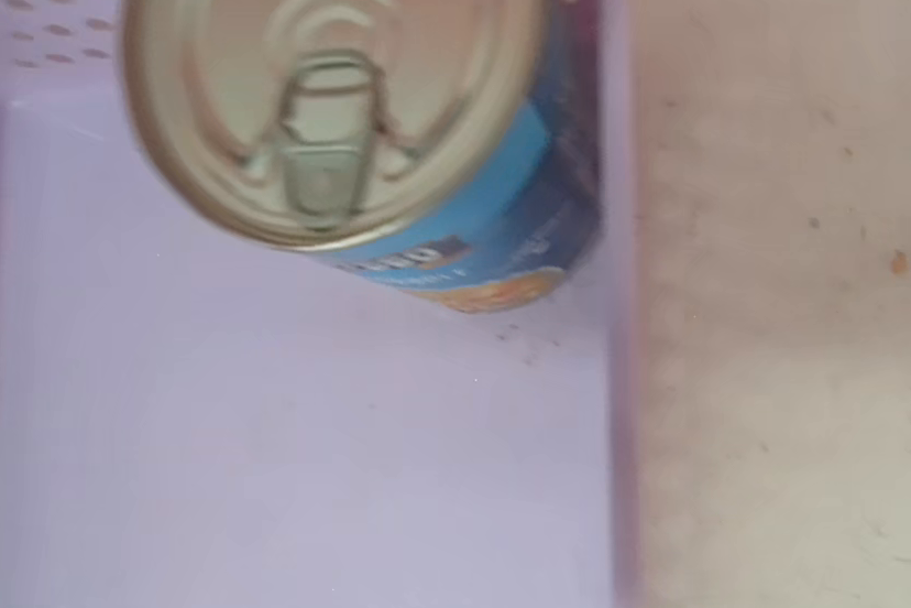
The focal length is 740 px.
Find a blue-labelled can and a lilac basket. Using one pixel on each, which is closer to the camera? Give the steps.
Blue-labelled can: pixel (362, 109), depth ≈ 14.0 cm
Lilac basket: pixel (90, 463), depth ≈ 27.0 cm
Compare the depths: 14.0 < 27.0
Answer: blue-labelled can
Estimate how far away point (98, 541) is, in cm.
26.6
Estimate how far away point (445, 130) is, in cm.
13.6
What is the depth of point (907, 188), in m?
0.222
